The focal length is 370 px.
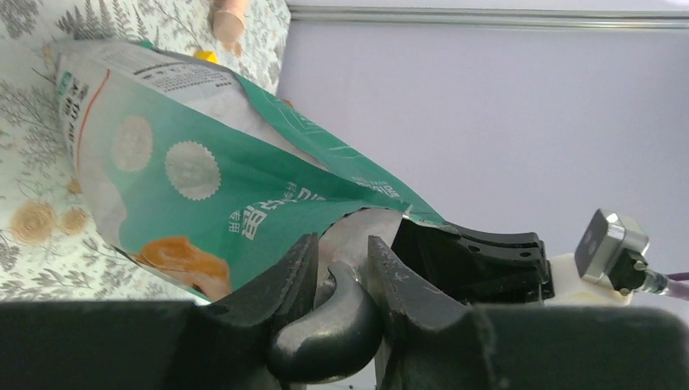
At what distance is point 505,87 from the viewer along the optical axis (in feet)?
2.76

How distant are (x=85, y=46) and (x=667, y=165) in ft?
3.33

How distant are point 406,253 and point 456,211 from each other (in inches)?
22.41

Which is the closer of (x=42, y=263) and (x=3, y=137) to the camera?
(x=3, y=137)

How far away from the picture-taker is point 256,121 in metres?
0.22

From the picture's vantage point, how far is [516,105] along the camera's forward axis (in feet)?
2.72

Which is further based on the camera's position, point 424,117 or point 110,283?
point 424,117

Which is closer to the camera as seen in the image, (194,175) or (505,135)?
(194,175)

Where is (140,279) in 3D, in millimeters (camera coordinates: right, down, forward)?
(-280, 116, 499)

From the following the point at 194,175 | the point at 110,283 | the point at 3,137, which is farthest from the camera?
the point at 110,283

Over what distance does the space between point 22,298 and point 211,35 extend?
17.75 inches

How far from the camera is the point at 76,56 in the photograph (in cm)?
32.4

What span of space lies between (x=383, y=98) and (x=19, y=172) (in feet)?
2.33

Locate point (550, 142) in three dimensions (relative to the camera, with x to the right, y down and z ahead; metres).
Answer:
(0.458, -0.117, 0.805)

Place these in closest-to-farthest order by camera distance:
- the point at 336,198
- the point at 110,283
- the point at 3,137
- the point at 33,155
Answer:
the point at 336,198 < the point at 3,137 < the point at 33,155 < the point at 110,283

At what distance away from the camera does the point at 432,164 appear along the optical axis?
0.84 metres

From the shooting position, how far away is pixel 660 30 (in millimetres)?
803

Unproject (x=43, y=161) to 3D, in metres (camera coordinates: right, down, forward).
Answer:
(-0.292, -0.033, 0.353)

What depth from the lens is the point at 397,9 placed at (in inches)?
34.92

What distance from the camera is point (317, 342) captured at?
0.07 m

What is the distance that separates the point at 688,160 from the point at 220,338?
1024 mm

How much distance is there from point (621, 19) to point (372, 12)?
55.9 cm

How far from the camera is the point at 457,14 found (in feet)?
2.84
